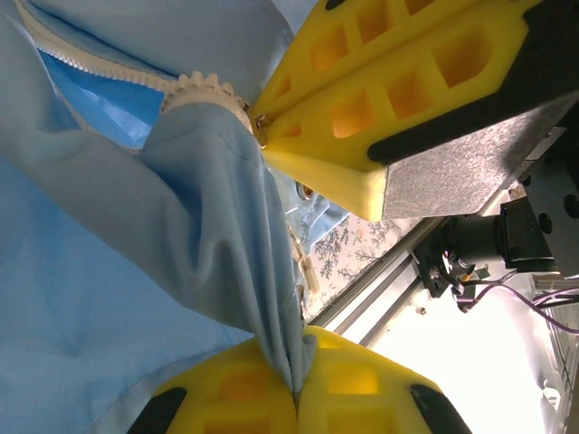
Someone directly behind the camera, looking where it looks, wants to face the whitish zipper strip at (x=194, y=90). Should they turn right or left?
Left.
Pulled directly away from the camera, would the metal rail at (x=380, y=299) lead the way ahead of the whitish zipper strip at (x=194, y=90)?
Yes.
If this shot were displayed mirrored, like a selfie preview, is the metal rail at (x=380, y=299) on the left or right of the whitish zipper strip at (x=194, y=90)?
Left.
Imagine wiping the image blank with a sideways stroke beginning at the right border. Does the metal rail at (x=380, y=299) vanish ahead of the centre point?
Yes.
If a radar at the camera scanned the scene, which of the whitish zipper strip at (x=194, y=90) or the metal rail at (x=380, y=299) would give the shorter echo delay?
The whitish zipper strip.
